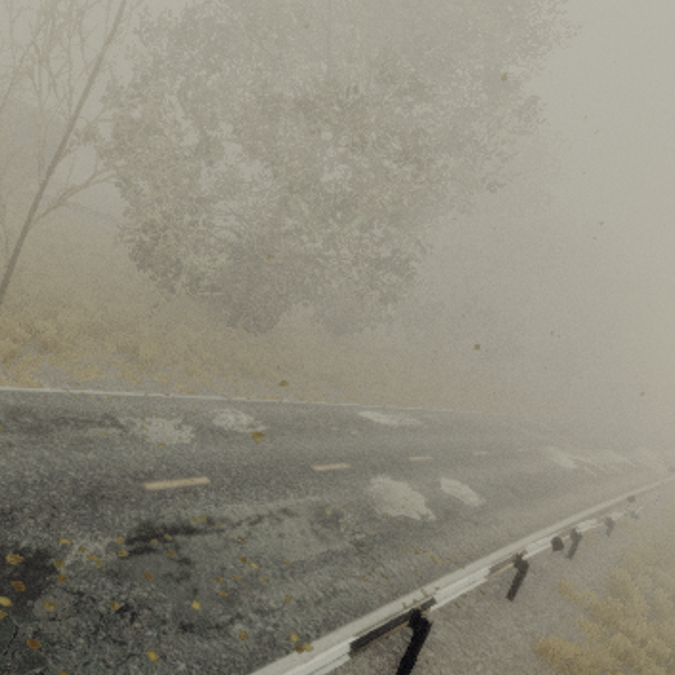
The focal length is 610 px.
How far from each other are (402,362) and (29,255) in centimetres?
2176

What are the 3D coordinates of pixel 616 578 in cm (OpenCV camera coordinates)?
(710, 604, 1762)

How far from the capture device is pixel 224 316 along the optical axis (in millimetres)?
25843

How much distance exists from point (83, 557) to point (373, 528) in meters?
6.60

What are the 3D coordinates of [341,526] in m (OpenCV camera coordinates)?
(0.01, 3.61, 12.68)

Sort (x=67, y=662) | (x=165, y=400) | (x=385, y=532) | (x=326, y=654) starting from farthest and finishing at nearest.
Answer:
(x=165, y=400) > (x=385, y=532) > (x=326, y=654) > (x=67, y=662)

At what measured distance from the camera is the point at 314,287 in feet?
88.8

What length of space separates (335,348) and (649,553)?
15.0m

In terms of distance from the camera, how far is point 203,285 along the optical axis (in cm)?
2146

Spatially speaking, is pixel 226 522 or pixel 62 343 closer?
pixel 226 522

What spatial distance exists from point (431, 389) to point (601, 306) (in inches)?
1233

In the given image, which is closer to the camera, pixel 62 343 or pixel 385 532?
pixel 385 532

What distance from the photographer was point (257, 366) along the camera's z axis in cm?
2090

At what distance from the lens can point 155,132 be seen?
20790mm

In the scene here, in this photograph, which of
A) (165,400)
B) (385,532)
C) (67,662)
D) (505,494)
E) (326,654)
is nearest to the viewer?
(67,662)

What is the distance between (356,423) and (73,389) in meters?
9.59

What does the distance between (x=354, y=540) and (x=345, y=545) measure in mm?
441

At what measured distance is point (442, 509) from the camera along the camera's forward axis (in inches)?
644

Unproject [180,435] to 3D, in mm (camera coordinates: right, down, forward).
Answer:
(-3362, 2000, 13121)

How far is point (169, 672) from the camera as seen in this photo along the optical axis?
7.28 meters

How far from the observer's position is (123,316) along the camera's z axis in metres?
20.3

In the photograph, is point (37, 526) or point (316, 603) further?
point (316, 603)
